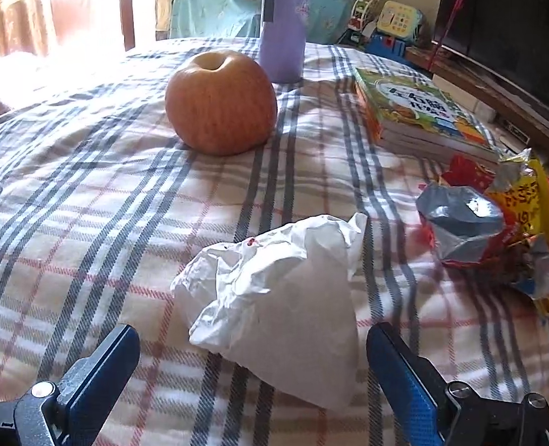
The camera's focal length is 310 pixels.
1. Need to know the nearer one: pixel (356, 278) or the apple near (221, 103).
pixel (356, 278)
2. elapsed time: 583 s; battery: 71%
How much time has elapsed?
583 seconds
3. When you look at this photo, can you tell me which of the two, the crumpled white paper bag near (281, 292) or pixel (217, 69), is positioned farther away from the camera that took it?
pixel (217, 69)
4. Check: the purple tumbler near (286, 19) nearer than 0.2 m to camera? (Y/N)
N
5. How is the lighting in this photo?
It is bright, with the upper left corner washed out by strong light.
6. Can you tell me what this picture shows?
A crumpled piece of white paper lies on a plaid cloth between two dark gripper fingers, with an apple, a purple cylindrical object, a book-like item and some shiny wrappers around it.
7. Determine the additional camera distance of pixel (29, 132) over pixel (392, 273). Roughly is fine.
0.07 m
